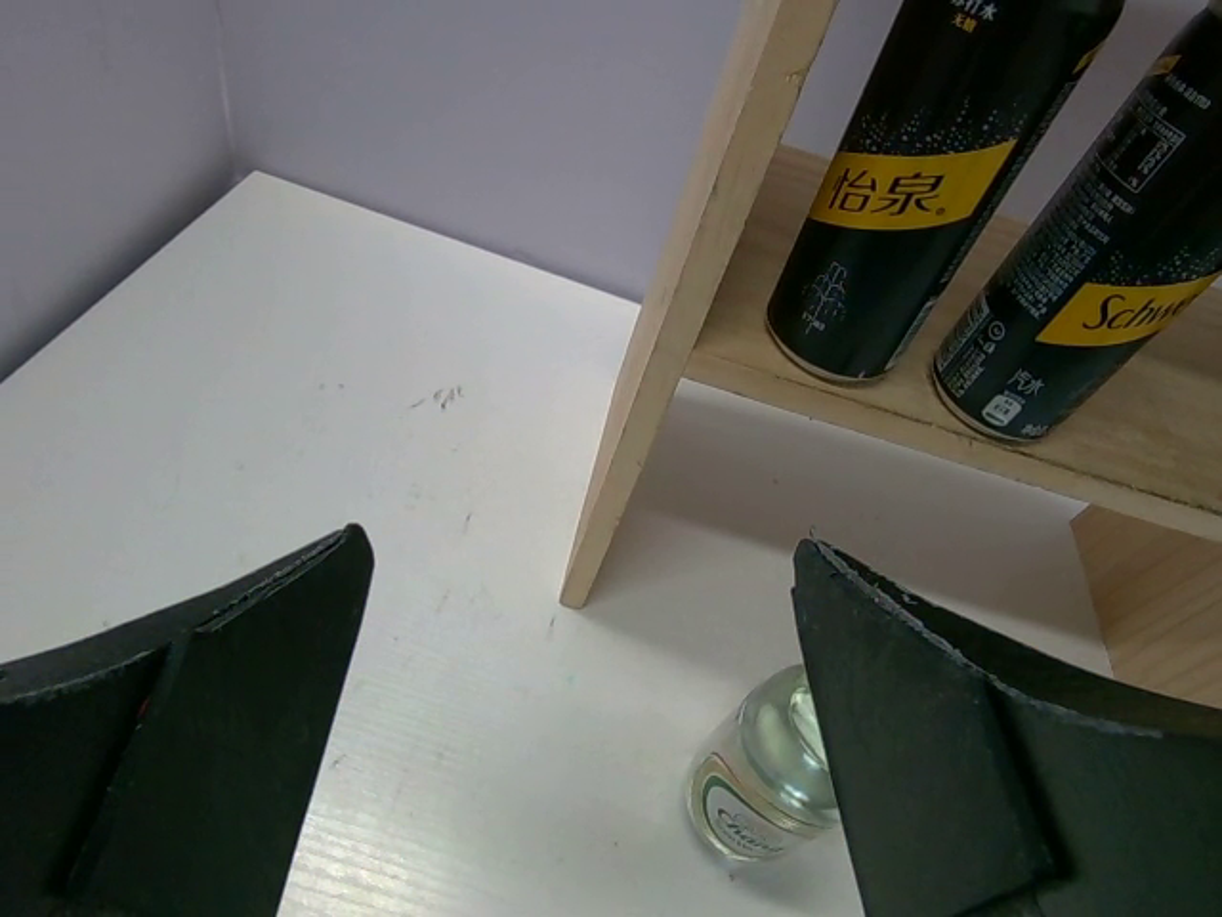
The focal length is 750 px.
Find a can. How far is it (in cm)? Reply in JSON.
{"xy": [969, 85], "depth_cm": 20.5}
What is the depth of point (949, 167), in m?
0.221
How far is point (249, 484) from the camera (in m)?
0.447
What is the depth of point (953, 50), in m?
0.202
